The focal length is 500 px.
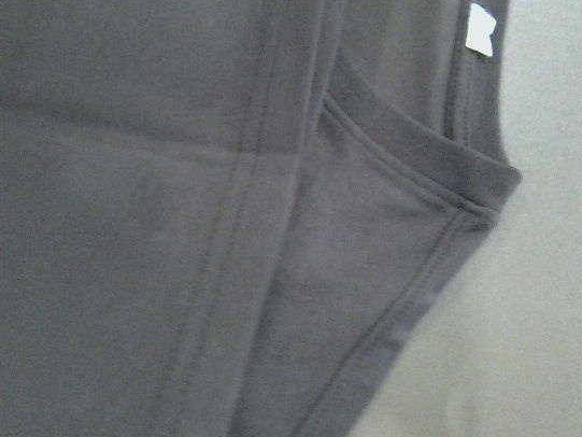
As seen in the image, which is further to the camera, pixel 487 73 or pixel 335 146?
pixel 487 73

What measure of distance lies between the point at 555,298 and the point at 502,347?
30 millimetres

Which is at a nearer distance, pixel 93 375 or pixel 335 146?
pixel 93 375

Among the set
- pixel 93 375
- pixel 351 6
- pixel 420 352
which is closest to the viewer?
pixel 93 375

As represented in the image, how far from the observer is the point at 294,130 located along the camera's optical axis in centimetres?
17.2

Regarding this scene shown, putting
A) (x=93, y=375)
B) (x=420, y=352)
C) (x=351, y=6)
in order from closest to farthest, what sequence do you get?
1. (x=93, y=375)
2. (x=420, y=352)
3. (x=351, y=6)

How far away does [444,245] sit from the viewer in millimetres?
178

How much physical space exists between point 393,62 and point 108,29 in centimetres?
10.1

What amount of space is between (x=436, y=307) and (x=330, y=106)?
8.0cm

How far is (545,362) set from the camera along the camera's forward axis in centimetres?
17.9

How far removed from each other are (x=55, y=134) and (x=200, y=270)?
61 mm

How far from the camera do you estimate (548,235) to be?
19.0cm

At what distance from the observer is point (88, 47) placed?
16.1cm

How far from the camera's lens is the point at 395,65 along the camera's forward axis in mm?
188

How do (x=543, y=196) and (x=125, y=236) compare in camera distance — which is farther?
(x=543, y=196)

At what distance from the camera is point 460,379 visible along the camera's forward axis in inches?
6.69

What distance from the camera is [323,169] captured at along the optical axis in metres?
0.173

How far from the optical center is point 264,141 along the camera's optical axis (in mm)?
169

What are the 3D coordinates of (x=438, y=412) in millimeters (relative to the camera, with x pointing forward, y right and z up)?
(165, 49, -65)

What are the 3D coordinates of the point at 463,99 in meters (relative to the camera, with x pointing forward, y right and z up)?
(0.191, 0.066, 0.046)

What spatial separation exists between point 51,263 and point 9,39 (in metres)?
0.072

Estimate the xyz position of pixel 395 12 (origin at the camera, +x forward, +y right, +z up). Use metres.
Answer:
(0.193, 0.040, 0.080)

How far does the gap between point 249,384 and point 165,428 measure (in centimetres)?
2.7
